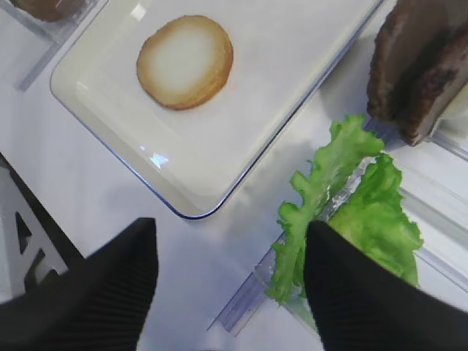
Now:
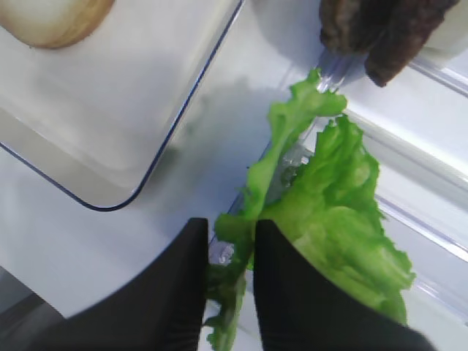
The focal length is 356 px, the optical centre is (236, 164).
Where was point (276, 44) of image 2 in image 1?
[334, 119]
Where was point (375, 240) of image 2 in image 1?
[396, 219]
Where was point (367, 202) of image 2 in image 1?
[391, 195]
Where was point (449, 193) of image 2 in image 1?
out of view
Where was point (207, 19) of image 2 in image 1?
[287, 99]
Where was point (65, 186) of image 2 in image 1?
[165, 200]
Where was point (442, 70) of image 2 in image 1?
[460, 146]
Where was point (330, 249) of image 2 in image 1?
[364, 236]
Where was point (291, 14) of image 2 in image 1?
[347, 101]
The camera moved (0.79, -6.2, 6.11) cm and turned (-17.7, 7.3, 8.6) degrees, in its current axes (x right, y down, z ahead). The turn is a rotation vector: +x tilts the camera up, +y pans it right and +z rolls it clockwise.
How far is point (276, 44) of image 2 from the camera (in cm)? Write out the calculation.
Same point in image 1: (334, 119)
Lens distortion: small
With the camera's turn undone = (334, 119) rotated by (17.7, -7.3, -8.6) degrees = (277, -10)
Disparity in y = -10 - 44 = -54 px
Pixels from centre = -10 - 164 = -174 px
Depth = (focal length · move down - pixels from centre · move ahead) / disparity = (356 · (-6.2) - (-174) · 6.11) / (-54) = (-2207.2 - (-1063.14)) / (-54) = -1144.06 / (-54) = 21.2 cm
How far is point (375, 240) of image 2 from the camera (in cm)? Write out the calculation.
Same point in image 1: (396, 219)
Lens distortion: small
With the camera's turn undone = (396, 219) rotated by (17.7, -7.3, -8.6) degrees = (343, 88)
Disparity in y = 88 - 240 = -152 px
Pixels from centre = 88 - 164 = -76 px
Depth = (focal length · move down - pixels from centre · move ahead) / disparity = (356 · (-6.2) - (-76) · 6.11) / (-152) = (-2207.2 - (-464.36)) / (-152) = -1742.84 / (-152) = 11.5 cm
